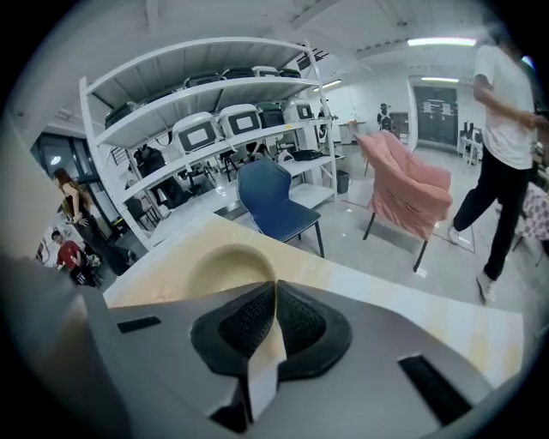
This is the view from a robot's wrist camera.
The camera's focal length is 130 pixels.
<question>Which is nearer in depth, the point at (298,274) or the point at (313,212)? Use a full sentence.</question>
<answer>Of the point at (298,274) and the point at (313,212), the one in front from the camera's view is the point at (298,274).</answer>
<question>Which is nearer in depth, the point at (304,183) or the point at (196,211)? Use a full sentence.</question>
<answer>Of the point at (304,183) and the point at (196,211), the one in front from the camera's view is the point at (196,211).</answer>
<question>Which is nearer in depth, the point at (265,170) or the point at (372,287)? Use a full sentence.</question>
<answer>Of the point at (265,170) and the point at (372,287), the one in front from the camera's view is the point at (372,287).</answer>
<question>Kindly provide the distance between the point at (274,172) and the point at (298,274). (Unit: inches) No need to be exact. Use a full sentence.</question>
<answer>A straight line from the point at (274,172) to the point at (298,274) would be 37 inches long.</answer>
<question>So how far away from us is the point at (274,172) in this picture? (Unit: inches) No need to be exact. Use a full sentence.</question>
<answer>Looking through the camera, the point at (274,172) is about 39 inches away.</answer>
